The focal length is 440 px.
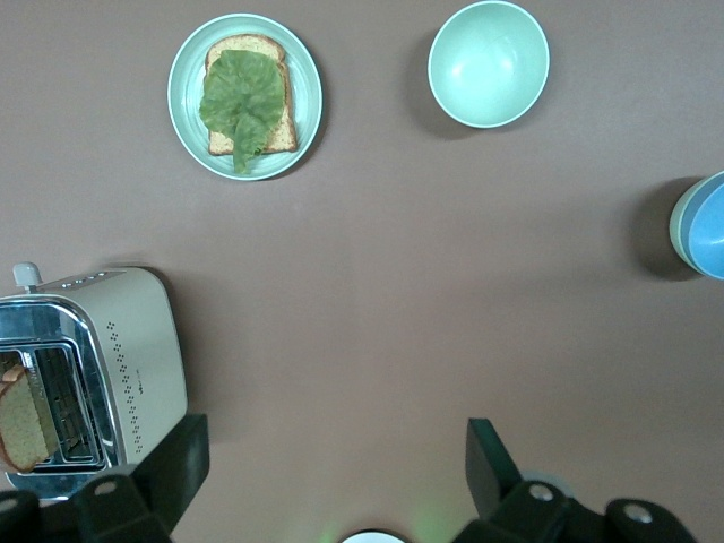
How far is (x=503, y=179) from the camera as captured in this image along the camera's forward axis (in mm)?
567

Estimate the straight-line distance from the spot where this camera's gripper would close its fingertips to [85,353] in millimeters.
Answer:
425

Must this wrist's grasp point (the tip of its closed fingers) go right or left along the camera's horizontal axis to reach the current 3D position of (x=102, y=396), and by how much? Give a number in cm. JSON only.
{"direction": "left", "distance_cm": 28.2}

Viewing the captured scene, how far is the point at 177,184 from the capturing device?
1.974ft

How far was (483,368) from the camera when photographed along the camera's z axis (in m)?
0.624

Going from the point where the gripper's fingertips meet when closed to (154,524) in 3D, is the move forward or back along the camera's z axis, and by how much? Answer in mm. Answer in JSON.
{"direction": "back", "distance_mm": 79}

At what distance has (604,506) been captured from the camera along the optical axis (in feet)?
2.150

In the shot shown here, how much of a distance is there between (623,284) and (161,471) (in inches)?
24.31

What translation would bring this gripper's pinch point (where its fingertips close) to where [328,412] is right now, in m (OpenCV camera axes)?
(-0.045, 0.142, 0.494)

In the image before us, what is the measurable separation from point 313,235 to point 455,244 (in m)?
0.192

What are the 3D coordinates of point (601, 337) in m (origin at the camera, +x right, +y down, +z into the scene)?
(0.325, 0.085, 0.601)

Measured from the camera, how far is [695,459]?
628 millimetres

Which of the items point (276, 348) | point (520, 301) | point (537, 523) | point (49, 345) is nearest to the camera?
point (537, 523)

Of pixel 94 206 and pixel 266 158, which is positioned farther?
pixel 94 206

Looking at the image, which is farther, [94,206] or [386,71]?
[94,206]

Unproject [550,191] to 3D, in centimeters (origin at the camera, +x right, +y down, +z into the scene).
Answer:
(23.9, -11.0, 56.6)

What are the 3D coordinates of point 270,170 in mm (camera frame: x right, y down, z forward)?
(-124, -139, 573)

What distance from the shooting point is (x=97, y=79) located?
1.897 feet

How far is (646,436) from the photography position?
0.626 metres

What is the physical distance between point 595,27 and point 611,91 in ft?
0.251

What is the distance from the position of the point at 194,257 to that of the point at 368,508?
0.470 m

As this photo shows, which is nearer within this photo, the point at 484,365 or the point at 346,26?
the point at 346,26

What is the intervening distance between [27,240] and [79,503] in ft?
2.273

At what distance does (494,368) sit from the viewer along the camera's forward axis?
62.3cm

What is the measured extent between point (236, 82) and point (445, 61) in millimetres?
255

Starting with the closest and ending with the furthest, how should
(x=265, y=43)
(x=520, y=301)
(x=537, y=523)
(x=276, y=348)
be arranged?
(x=537, y=523), (x=265, y=43), (x=520, y=301), (x=276, y=348)

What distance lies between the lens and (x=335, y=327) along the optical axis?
62.8cm
